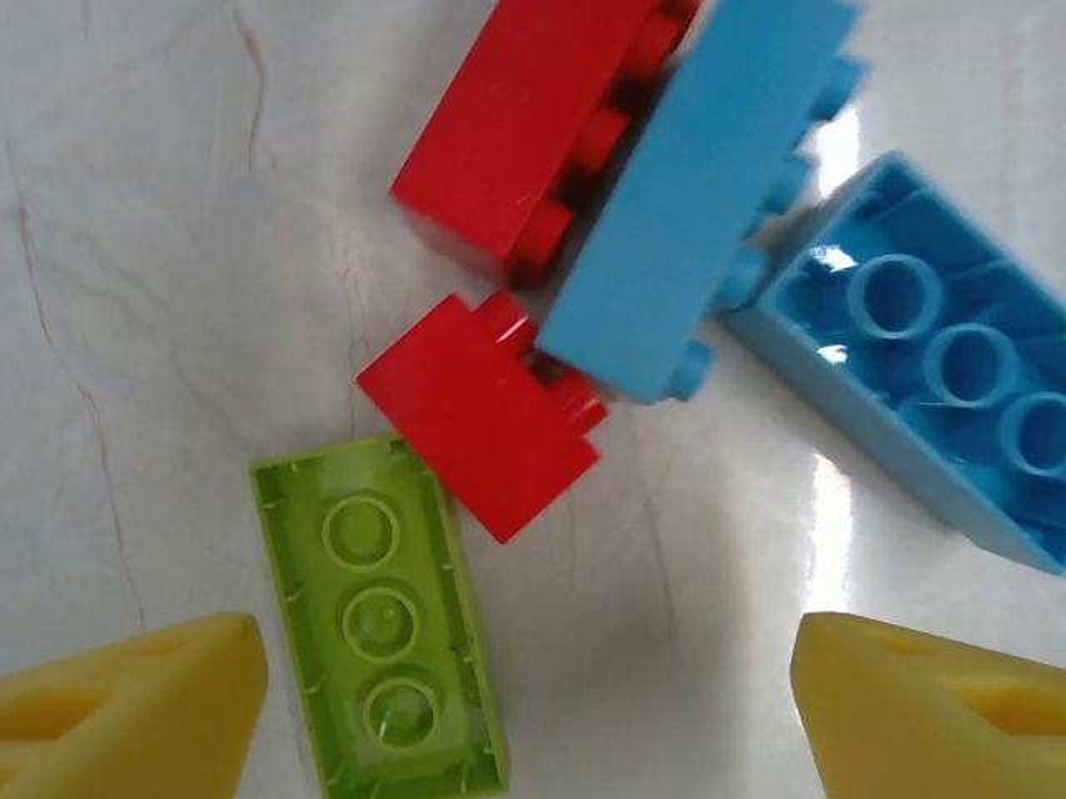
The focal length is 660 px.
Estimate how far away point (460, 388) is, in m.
0.092
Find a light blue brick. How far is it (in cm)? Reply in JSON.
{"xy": [700, 183], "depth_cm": 9.0}
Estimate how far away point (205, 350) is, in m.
0.122
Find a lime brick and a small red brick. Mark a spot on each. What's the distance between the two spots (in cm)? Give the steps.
Lime brick: pixel (375, 641), depth ≈ 11.4 cm
Small red brick: pixel (480, 416), depth ≈ 9.2 cm
Gap across the image ≈ 4.4 cm
Depth gap = 11.4 - 9.2 = 2.2 cm
Total distance = sqrt(gap across the image^2 + depth gap^2) = sqrt(4.4^2 + 2.2^2) = 4.9 cm
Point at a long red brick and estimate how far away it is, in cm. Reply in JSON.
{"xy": [533, 142], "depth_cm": 9.0}
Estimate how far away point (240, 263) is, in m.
0.122
